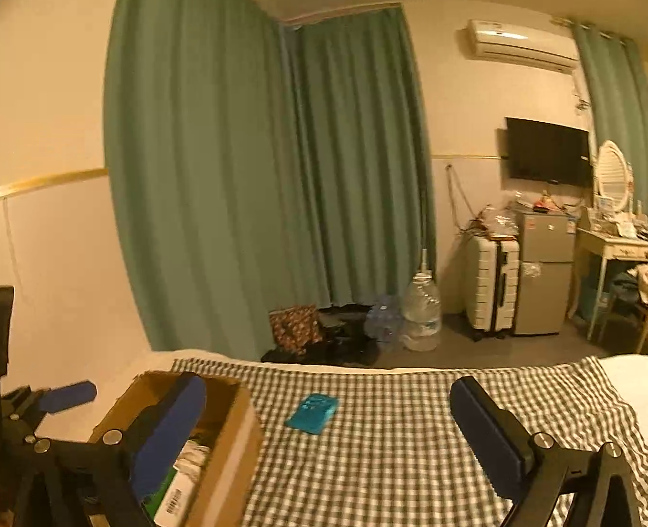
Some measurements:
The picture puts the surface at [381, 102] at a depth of 1.80 meters.
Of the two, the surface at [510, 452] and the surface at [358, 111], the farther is the surface at [358, 111].
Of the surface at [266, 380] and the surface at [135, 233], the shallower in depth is the surface at [266, 380].
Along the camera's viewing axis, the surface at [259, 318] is 1.48 meters out.
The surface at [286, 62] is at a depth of 1.81 meters.
